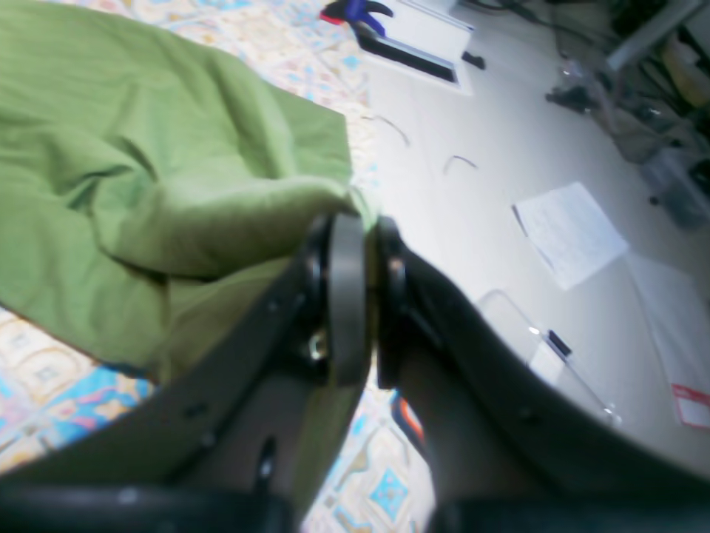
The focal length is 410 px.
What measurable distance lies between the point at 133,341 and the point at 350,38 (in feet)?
1.637

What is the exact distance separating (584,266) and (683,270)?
27.5 cm

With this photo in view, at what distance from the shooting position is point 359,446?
326 mm

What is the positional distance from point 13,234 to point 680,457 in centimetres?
70.9

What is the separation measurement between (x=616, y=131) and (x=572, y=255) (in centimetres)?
43.3

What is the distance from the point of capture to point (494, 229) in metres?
0.524

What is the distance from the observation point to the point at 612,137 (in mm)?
817

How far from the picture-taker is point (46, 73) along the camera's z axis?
0.357 m

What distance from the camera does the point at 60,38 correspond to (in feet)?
1.237

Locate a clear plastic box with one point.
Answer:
[537, 348]

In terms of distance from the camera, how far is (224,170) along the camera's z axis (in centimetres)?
39.3

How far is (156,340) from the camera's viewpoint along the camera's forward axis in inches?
11.78

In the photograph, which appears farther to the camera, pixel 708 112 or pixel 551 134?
pixel 708 112

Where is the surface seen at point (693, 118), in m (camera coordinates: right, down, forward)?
(0.901, -0.393, 1.058)

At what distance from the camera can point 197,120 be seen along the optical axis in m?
0.404

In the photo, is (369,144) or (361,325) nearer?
(361,325)

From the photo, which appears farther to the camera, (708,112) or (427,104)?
(708,112)

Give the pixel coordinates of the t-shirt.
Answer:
[34, 147]

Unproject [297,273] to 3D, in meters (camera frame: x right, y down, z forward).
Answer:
(-0.013, 0.002, 0.089)
